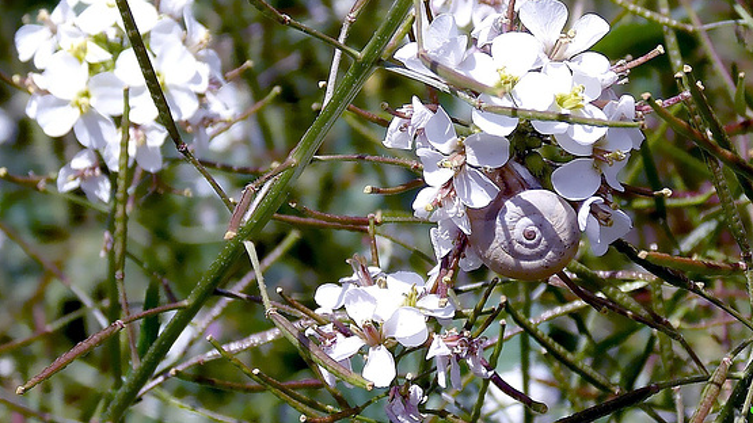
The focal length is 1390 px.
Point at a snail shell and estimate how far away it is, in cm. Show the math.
Position in the image: (524, 229)
Endpoints: (494, 179), (562, 269)
Size in pixels = √((562 - 494)² + (269 - 179)²) = 113 px
Actual size ≈ 1.6 cm
Depth = focal length × actual size / size in pixels = 1390 × 1.6 / 113 = 19.7 cm
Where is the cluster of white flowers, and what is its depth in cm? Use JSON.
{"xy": [514, 87], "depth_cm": 19.7}
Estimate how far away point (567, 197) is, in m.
0.20
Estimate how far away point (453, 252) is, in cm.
20.5
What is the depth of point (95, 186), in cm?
25.6
